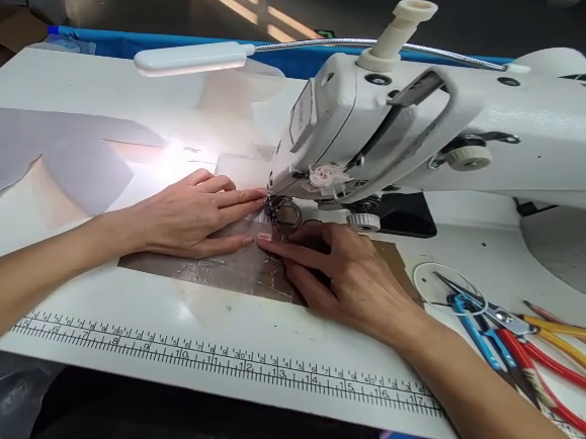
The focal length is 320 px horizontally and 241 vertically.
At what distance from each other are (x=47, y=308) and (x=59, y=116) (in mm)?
310

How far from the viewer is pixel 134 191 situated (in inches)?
12.62

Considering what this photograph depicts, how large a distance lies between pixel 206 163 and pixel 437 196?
11.23 inches

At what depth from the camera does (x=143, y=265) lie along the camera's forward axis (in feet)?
0.946

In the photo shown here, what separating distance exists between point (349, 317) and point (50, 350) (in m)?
0.240

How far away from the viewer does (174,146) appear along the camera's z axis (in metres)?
0.367

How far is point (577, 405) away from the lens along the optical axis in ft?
1.206

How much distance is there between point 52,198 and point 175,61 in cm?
23.8

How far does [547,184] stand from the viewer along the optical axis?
0.217m

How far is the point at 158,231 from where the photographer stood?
0.264 m

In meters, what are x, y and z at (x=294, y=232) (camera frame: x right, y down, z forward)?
(-0.002, 0.015, 0.338)

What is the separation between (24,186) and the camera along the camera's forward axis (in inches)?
10.94

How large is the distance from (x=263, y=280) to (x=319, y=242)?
73mm

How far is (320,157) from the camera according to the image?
0.195 m

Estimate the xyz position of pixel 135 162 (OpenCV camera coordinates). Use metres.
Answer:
(-0.183, -0.087, 0.337)

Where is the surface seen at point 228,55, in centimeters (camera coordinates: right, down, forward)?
(-4.2, -15.5, 20.3)

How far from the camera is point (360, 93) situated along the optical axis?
164mm
